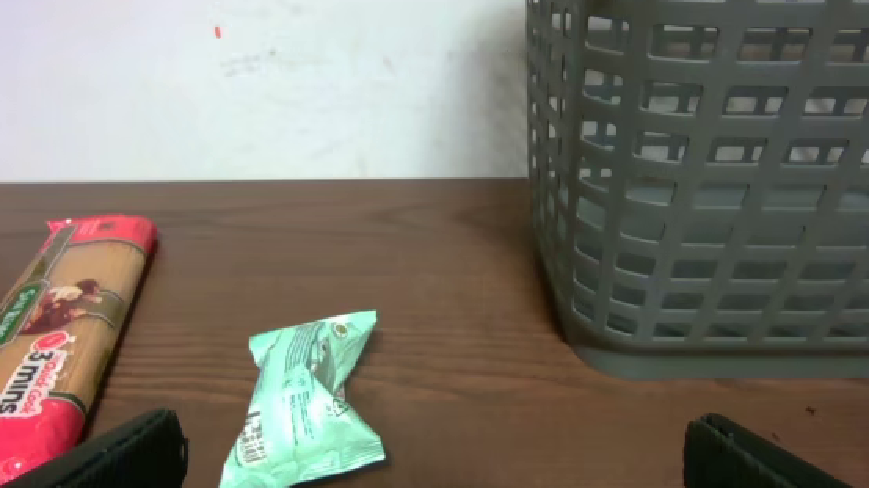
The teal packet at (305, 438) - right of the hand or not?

no

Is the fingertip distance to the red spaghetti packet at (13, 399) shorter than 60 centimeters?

yes

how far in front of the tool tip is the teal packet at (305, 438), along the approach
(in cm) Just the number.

11.6

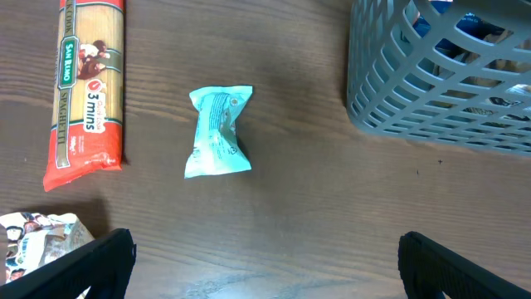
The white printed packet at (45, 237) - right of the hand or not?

no

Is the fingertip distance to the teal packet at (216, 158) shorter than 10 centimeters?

no

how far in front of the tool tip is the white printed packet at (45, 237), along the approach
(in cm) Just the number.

14.7

